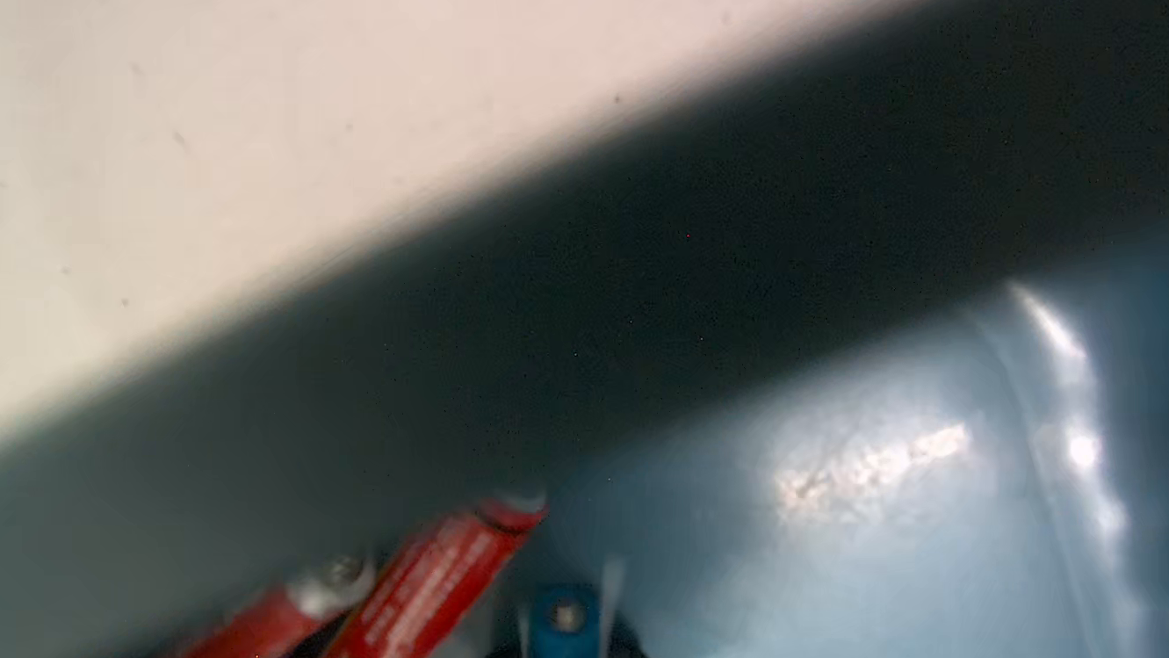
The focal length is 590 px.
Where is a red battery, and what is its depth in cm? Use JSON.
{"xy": [451, 560], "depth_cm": 7.0}
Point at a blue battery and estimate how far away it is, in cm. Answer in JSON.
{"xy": [563, 654], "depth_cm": 8.0}
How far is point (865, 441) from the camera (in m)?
0.077
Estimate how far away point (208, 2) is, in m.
0.064
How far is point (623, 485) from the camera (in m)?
0.078
